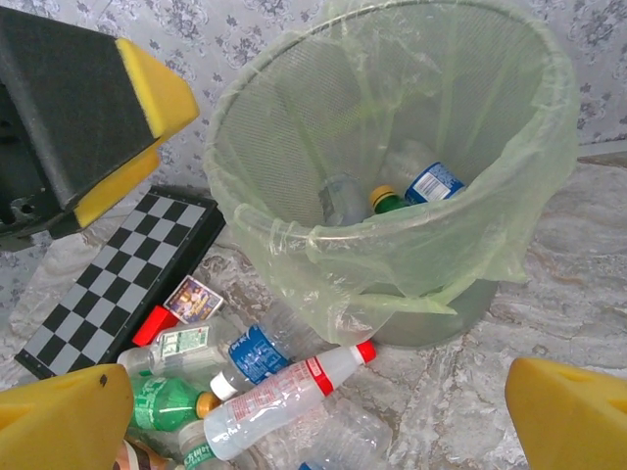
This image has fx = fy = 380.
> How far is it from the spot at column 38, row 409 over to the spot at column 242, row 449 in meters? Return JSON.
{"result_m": 0.398}
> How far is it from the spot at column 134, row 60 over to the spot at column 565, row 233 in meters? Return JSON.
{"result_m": 0.504}
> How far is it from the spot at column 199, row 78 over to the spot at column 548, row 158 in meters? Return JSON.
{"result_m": 0.470}
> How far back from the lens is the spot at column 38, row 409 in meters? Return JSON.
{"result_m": 0.068}
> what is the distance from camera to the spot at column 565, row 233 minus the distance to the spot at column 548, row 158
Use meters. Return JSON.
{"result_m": 0.257}
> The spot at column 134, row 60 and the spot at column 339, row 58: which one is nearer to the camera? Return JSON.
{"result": "spot at column 134, row 60"}
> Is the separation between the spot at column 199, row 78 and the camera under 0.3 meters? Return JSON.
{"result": false}
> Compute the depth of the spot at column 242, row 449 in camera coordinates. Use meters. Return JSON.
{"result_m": 0.410}
